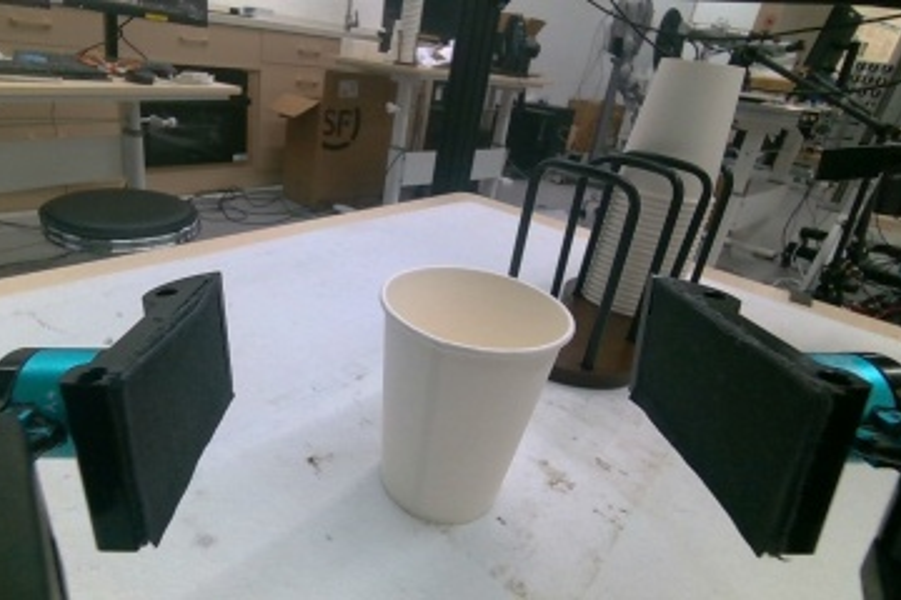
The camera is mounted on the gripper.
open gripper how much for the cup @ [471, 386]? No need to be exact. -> 6 centimetres
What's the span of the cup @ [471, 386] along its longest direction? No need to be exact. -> 10 centimetres
